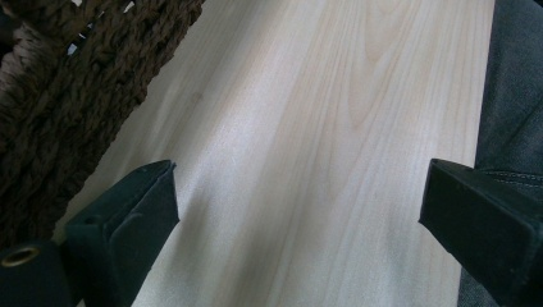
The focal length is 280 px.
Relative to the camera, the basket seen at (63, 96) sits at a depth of 8.9 cm.
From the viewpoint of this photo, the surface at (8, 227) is 8.9 cm away.
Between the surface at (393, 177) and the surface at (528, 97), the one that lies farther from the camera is the surface at (528, 97).
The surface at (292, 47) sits 15.2 cm from the camera.
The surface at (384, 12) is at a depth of 17.0 cm.
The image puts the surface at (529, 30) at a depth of 25.7 cm.
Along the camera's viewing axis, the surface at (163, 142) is 12.7 cm out.
